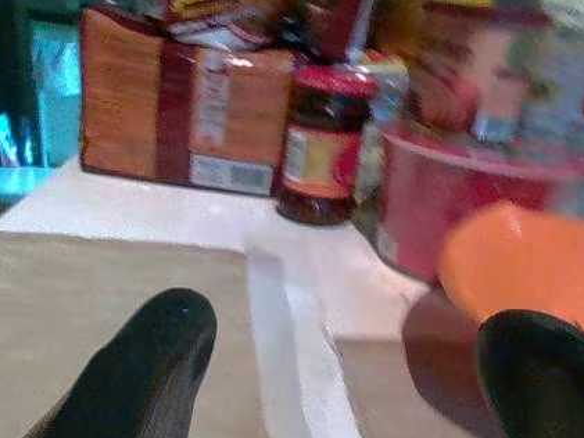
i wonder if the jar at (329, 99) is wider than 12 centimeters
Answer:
Nope
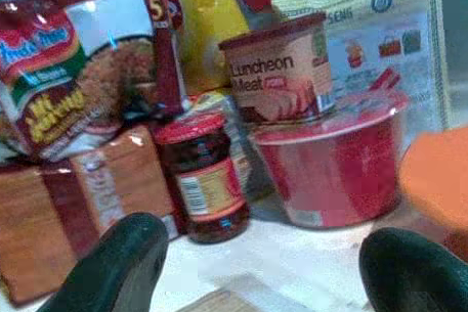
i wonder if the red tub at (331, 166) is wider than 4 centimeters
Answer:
Yep
